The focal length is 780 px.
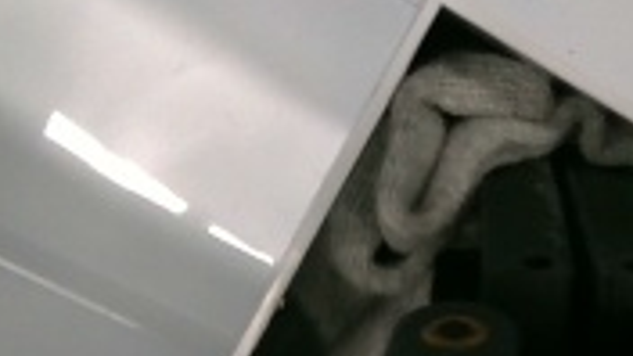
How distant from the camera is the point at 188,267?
13.7 cm

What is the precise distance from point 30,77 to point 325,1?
0.155 feet

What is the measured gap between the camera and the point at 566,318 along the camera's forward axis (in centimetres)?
6.8

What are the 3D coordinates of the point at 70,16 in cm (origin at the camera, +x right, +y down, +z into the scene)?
(-3.6, -2.5, 13.1)

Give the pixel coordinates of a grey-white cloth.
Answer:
[458, 124]

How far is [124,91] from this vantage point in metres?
0.132

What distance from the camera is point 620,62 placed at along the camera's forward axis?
120 mm

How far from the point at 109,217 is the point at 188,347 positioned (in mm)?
25

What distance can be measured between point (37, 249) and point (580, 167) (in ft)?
0.300

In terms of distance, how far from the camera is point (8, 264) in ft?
0.457

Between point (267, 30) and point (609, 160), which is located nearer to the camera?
point (609, 160)

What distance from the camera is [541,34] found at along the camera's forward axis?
0.397 feet

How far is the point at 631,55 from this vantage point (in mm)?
120

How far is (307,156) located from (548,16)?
4.5 cm

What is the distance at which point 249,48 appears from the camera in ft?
0.420

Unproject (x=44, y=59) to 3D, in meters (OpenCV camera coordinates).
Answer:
(-0.041, -0.018, 0.133)

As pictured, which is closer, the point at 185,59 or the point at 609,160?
the point at 609,160
